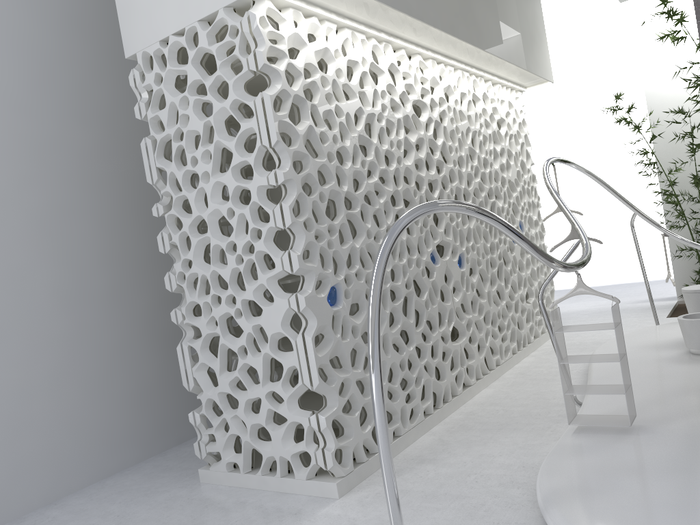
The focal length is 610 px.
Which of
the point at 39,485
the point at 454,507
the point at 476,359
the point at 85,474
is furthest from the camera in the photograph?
the point at 476,359

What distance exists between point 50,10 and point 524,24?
4839mm

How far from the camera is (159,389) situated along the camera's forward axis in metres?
5.42

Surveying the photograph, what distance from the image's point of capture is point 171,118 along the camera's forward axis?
4181 millimetres

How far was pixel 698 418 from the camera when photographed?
3.63 metres

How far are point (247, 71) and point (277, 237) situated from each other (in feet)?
5.16

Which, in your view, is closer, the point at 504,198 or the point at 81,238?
the point at 81,238

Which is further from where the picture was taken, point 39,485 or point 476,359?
point 476,359

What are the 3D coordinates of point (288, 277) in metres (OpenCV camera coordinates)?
(-0.44, 0.11, 4.37)

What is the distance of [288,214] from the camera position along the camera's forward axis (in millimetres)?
3673

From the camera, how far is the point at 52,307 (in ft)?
15.5

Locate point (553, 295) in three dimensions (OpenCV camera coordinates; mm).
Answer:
(2613, 426, 7789)

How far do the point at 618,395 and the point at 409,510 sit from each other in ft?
6.15

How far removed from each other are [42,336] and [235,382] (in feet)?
5.43

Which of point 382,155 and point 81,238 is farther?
point 81,238

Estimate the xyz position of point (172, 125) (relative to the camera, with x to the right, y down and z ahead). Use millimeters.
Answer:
(-1228, -949, 4195)

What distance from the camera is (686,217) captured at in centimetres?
838

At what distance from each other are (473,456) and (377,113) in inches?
102

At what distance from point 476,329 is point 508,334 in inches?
31.8

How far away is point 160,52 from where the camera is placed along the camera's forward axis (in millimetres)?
4180

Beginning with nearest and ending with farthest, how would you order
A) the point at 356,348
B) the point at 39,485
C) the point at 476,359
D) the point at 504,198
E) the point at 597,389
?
1. the point at 597,389
2. the point at 356,348
3. the point at 39,485
4. the point at 476,359
5. the point at 504,198

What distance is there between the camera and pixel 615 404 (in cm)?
413

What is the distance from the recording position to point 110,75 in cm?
542
